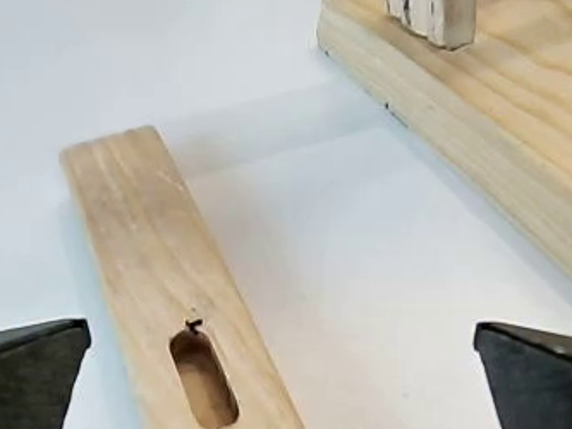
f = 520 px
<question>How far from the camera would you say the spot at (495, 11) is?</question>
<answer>24.1 cm</answer>
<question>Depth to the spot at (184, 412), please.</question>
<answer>11.4 cm</answer>
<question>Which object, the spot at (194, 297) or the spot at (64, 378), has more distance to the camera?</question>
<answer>The spot at (194, 297)</answer>
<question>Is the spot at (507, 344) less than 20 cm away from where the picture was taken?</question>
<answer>Yes</answer>
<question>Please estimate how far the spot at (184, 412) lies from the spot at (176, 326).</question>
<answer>2.5 cm</answer>
